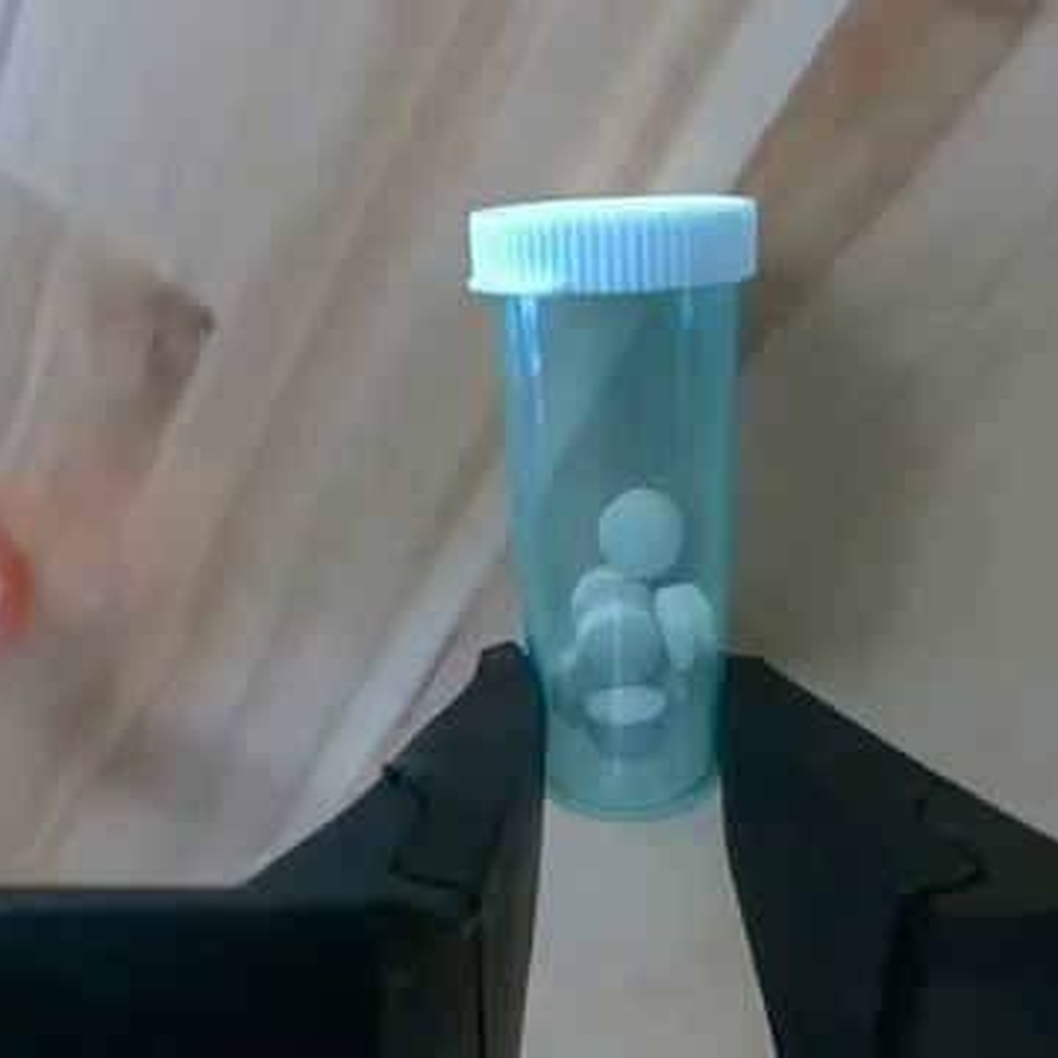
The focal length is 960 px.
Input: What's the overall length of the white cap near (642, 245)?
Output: 2.5cm.
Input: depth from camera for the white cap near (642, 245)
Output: 7.7cm.
